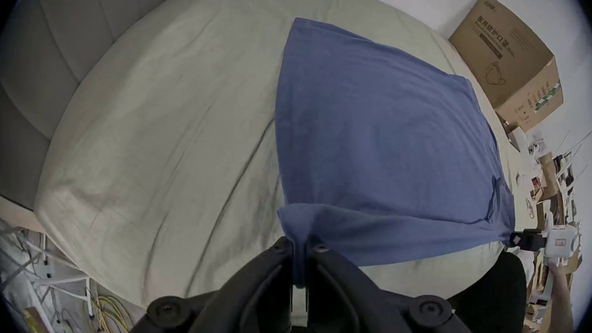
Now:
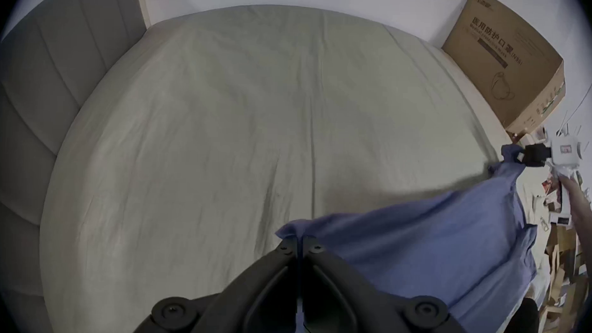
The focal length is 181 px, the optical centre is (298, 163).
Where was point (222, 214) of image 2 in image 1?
[258, 49]
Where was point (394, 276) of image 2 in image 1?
[363, 104]
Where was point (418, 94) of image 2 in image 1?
[403, 44]
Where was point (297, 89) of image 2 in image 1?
[313, 18]
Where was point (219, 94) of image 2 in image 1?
[264, 13]
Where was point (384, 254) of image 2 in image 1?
[355, 90]
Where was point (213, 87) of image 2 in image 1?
[260, 10]
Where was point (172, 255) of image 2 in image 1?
[219, 62]
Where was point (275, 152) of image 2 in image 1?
[295, 35]
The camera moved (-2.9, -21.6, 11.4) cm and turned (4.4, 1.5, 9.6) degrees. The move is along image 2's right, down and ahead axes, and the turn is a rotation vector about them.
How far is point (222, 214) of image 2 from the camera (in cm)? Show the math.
Match in image 1: (258, 49)
Lens distortion: too large to triangulate
Depth ≈ 17.3 cm
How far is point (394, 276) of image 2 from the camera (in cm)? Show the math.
Match in image 1: (363, 104)
Lens distortion: too large to triangulate
Depth ≈ 16.2 cm
